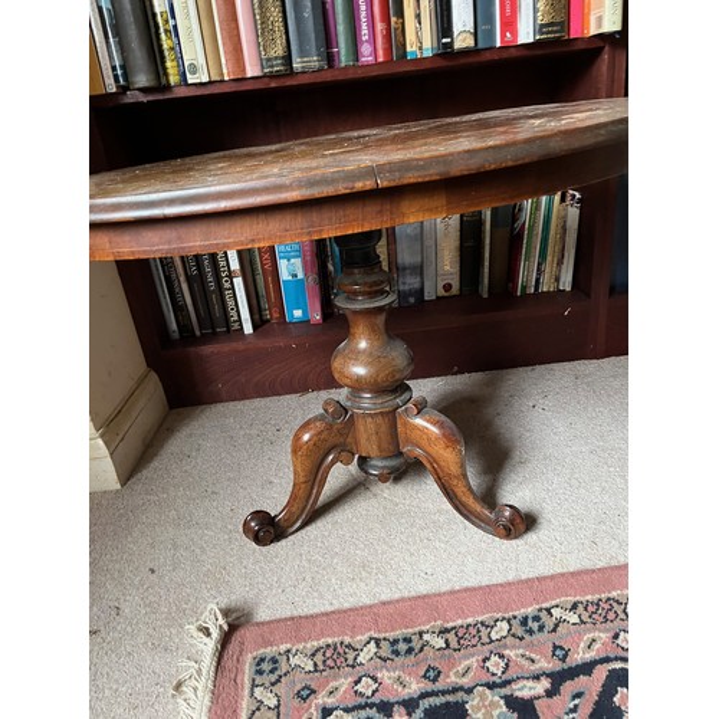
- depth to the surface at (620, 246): 7.1 feet.
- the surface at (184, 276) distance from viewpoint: 7.2 feet.
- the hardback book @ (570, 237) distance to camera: 7.2 feet.
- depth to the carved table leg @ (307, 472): 5.6 feet.
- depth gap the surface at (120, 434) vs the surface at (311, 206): 2.6 feet.
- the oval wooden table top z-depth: 3.8 feet.
